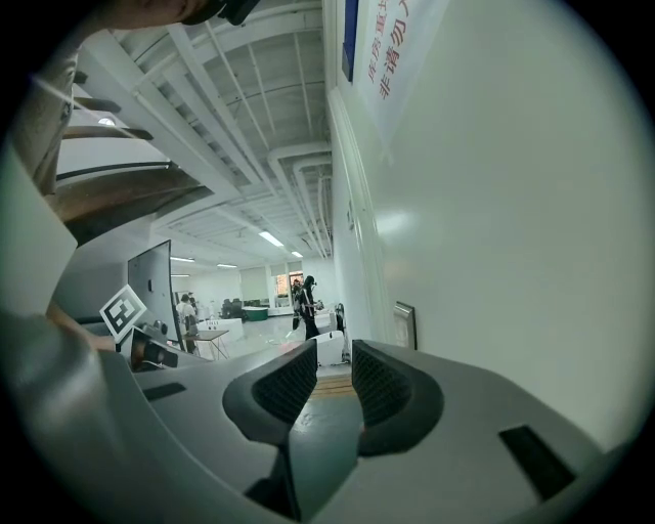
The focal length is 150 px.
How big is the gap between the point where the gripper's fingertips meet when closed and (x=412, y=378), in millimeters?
69

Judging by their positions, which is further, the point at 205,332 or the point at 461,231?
the point at 205,332

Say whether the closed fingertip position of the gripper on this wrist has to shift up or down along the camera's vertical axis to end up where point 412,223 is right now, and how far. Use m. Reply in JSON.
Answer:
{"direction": "up", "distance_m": 0.113}

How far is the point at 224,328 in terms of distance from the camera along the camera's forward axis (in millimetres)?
3704

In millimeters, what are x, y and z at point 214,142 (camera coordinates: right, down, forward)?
(-1112, -1165, 1046)

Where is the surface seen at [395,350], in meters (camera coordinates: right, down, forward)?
(0.040, 0.053, 0.083)

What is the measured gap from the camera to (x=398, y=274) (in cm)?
28.9

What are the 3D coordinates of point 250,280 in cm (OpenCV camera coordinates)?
(-237.5, 50.1, 428.2)

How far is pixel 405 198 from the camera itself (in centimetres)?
21.4

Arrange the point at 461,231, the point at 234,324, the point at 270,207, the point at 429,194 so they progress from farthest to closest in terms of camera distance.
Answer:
1. the point at 234,324
2. the point at 270,207
3. the point at 429,194
4. the point at 461,231

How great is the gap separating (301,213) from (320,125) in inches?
52.72

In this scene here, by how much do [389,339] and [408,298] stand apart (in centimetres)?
17.7

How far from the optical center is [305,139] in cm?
130.1

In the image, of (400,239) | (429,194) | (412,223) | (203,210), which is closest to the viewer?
(429,194)

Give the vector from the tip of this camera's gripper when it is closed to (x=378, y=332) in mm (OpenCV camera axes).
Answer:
(144, 142, 307)

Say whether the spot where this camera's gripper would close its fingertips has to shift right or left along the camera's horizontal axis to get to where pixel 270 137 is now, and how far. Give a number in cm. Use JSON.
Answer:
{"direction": "left", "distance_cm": 54.4}

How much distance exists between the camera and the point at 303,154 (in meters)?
1.083

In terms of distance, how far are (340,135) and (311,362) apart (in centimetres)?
69.2

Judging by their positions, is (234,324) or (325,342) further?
(234,324)

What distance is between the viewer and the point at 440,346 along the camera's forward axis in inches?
6.44

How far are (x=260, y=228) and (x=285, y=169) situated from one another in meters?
1.869

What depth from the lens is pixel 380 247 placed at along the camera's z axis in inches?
14.61

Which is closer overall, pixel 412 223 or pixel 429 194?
pixel 429 194

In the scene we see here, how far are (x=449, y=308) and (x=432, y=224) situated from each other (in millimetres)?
101

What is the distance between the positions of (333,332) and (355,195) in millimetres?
2832

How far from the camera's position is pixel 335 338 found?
2.543m

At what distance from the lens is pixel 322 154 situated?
3.896 ft
